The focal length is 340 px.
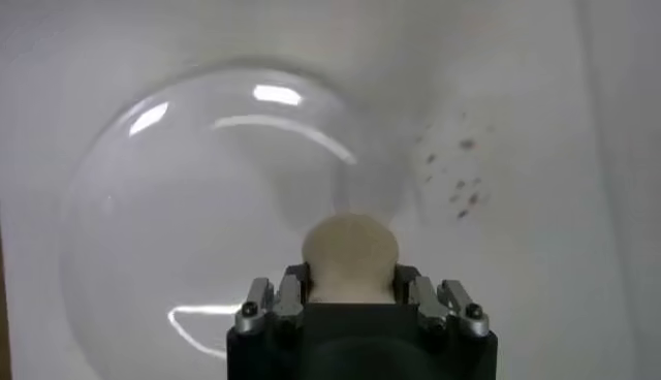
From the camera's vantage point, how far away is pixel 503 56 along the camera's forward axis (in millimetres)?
352

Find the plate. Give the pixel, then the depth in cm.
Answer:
(197, 208), 31.7 cm

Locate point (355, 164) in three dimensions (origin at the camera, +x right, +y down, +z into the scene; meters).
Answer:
(0.021, -0.026, 0.329)

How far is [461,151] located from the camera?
0.345 metres

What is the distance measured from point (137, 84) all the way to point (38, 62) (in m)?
0.090

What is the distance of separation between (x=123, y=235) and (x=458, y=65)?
1.200 feet

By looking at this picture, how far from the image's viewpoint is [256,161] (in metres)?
0.323

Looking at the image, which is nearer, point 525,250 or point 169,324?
point 169,324

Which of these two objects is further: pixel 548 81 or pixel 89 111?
pixel 548 81

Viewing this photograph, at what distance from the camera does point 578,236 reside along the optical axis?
0.350 meters

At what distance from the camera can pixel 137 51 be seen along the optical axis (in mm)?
321

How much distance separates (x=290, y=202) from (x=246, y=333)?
0.626 feet

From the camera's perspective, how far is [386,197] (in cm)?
33.1

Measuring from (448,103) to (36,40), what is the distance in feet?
1.311

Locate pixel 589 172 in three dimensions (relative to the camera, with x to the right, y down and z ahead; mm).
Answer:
(269, -20, 354)

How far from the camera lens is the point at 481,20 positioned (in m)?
0.352

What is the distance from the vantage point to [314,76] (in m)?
0.335

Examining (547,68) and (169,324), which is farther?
(547,68)
